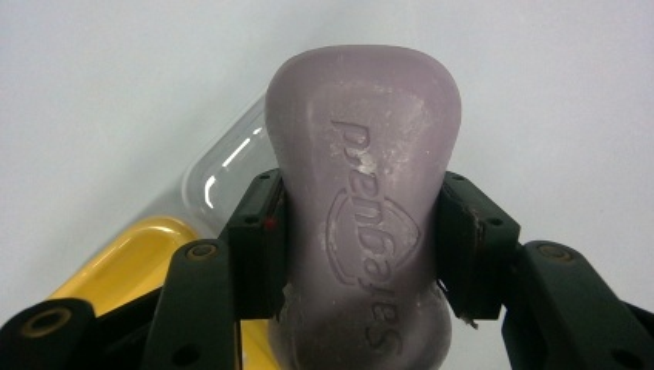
Work out how far the point at 478,148 is from the camera's viewpoint. Answer in mm. Leave out the unit.
Answer:
188
Work out how far the yellow tray at pixel 131,262 is from the camera's viewpoint. Answer in mm. Leave out the unit.
Answer:
167
Work out how far the point at 461,42 is from the camera's viewpoint. Answer in mm. Leave out the unit.
Answer:
194
Work out how far the point at 636,302 is from the camera's viewpoint. Answer in mm. Leave out the unit.
Answer:
179
Work out how far the point at 230,37 is from the camera's viewpoint. Answer in mm. Leave out the unit.
Answer:
200
